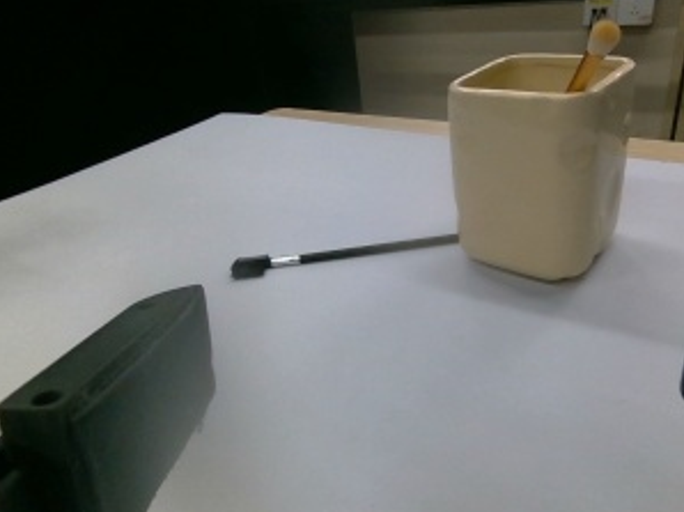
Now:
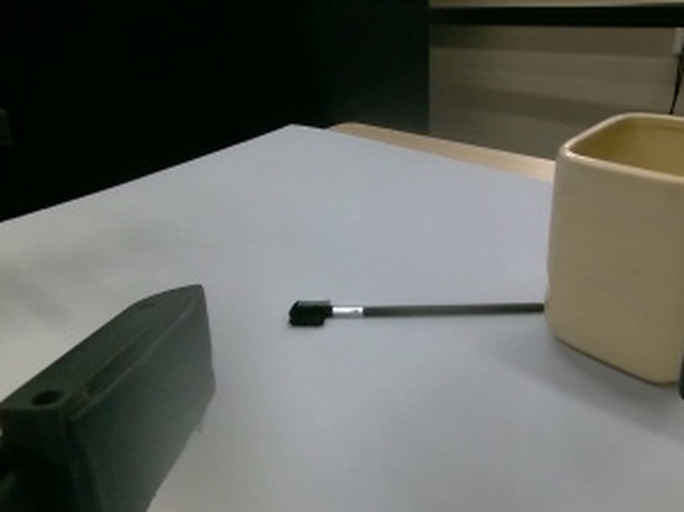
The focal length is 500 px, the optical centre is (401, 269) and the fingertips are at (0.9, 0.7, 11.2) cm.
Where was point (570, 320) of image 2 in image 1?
[479, 239]
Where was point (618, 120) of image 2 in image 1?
[502, 61]
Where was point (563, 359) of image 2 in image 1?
[479, 275]
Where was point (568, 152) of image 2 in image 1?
[457, 87]
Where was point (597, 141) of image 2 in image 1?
[485, 79]
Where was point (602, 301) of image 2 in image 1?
[500, 216]
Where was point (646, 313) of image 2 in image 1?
[535, 219]
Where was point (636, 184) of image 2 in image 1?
[509, 104]
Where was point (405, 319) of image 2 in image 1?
[338, 261]
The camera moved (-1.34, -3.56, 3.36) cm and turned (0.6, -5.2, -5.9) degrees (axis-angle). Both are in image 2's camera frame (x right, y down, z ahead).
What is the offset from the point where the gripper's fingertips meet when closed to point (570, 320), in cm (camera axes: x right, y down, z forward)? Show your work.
Same point in image 1: (479, 239)
Lens distortion: small
Without the rotation = (479, 239) rotated by (-0.6, 5.2, 5.9) degrees = (529, 254)
Shift in y = 254 - 320 = -66 px
Pixels from centre = 254 - 269 = -15 px
Depth = (focal length * move down - pixels from centre * move ahead) / shift = (500 * (-3.56) - (-15) * 3.36) / (-66) = (-1780 - (-50.4)) / (-66) = -1729.6 / (-66) = 26.2 cm
Right of the camera = (x - centre x) * depth / focal length = (570 - 401) * 26.2 / 500 = 8.9 cm
Down from the camera = (y - centre y) * depth / focal length = (320 - 269) * 26.2 / 500 = 2.7 cm
From the fingertips = (right, down, depth) - fingertips = (8.9, 2.7, 26.2) - (0.9, 0.7, 11.2) = (8.0, 2.0, 15.0) cm
Would the fingertips close on that exact spot? no
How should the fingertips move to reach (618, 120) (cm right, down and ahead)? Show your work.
Same point in image 1: (502, 61)
Lens distortion: small
Without the rotation = (502, 61) rotated by (-0.6, 5.2, 5.9) degrees = (571, 76)
Shift in x = 571 - 618 = -47 px
Pixels from centre = 571 - 401 = 170 px
Depth = (focal length * move right - pixels from centre * move ahead) / shift = (500 * (-1.34) - 170 * 3.36) / (-47) = (-670 - 571.2) / (-47) = -1241.2 / (-47) = 26.4 cm
Right of the camera = (x - centre x) * depth / focal length = (618 - 401) * 26.4 / 500 = 11.5 cm
Down from the camera = (y - centre y) * depth / focal length = (120 - 269) * 26.4 / 500 = -7.9 cm
From the fingertips = (right, down, depth) - fingertips = (11.5, -7.9, 26.4) - (0.9, 0.7, 11.2) = (10.6, -8.6, 15.2) cm
Would the fingertips close on that exact spot? no
